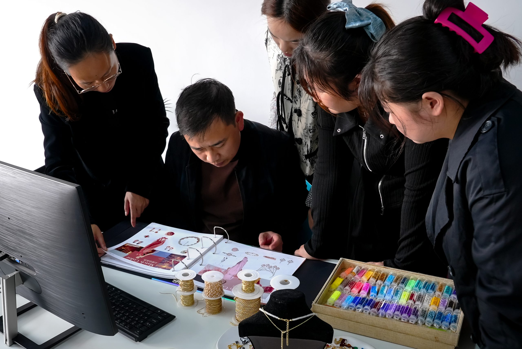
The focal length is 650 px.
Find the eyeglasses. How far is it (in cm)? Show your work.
Location: (98, 84)
Opposite edges: (73, 87), (121, 72)
Apparent size = sqrt((121 - 73)^2 + (87 - 72)^2) = 50 px
Physical size ≈ 13.6 cm
Distance = focal length * physical size / apparent size = 650 * 13.6 / 50 = 176.8 cm
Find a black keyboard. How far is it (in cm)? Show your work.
Location: (135, 315)
Opposite edges: (107, 290), (158, 328)
Apparent size = sqrt((158 - 107)^2 + (328 - 290)^2) = 64 px
Physical size ≈ 14.0 cm
Distance = focal length * physical size / apparent size = 650 * 14.0 / 64 = 142.2 cm
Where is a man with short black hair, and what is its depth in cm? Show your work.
Location: (232, 171)
Opposite edges: (179, 97), (290, 249)
Apparent size = sqrt((290 - 179)^2 + (249 - 97)^2) = 188 px
Physical size ≈ 56.2 cm
Distance = focal length * physical size / apparent size = 650 * 56.2 / 188 = 194.3 cm
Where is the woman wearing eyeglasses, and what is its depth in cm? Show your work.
Location: (99, 116)
Opposite edges: (76, 12), (134, 225)
Apparent size = sqrt((134 - 76)^2 + (225 - 12)^2) = 221 px
Physical size ≈ 64.0 cm
Distance = focal length * physical size / apparent size = 650 * 64.0 / 221 = 188.2 cm
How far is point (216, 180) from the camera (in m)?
1.97
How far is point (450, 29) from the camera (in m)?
1.22
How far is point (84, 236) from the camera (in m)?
1.22
